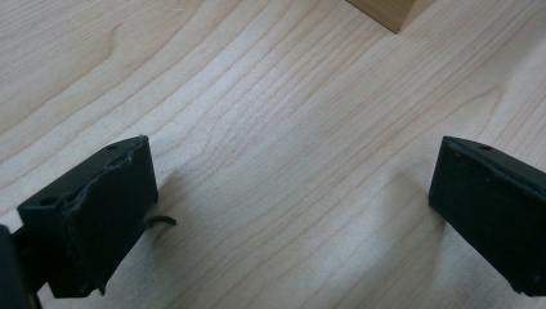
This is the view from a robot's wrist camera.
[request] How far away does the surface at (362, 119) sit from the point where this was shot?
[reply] about 106 millimetres
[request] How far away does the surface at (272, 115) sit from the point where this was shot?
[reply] about 106 millimetres
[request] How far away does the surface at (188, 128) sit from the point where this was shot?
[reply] about 104 millimetres
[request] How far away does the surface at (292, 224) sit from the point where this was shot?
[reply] about 91 millimetres
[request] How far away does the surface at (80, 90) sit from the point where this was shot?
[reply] about 110 millimetres
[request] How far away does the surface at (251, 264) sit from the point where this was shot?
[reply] about 86 millimetres
